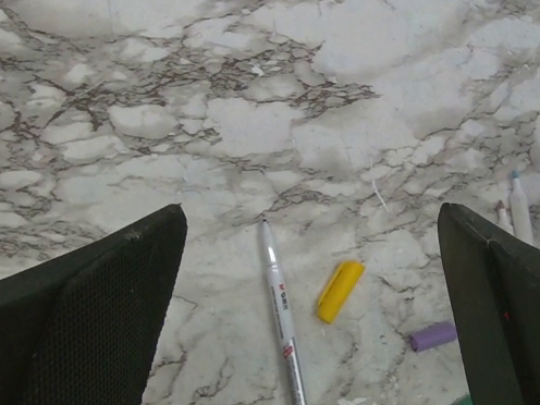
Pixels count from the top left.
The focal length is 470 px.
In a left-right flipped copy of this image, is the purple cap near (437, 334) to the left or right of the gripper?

left

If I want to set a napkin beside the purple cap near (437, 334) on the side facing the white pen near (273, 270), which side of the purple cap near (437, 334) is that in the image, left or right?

left

